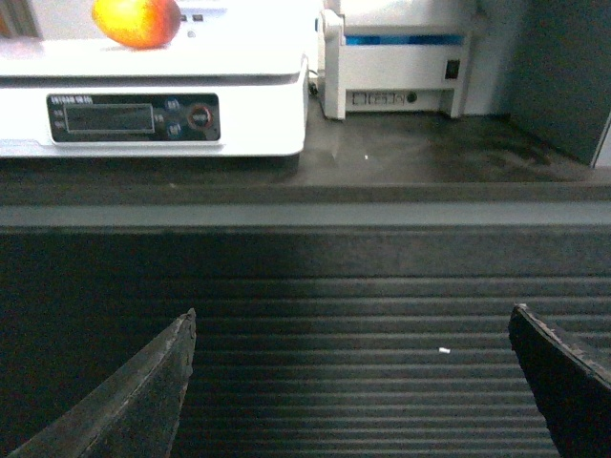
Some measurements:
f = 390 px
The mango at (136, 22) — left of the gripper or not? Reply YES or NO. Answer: YES
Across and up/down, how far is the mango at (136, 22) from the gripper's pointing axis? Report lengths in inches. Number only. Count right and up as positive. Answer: -6.8, 2.5
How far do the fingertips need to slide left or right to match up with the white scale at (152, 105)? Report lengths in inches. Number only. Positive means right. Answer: -5.2
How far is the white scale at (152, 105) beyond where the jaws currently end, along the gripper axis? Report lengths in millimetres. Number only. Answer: 221
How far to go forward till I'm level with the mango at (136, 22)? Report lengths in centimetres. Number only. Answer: 32.0
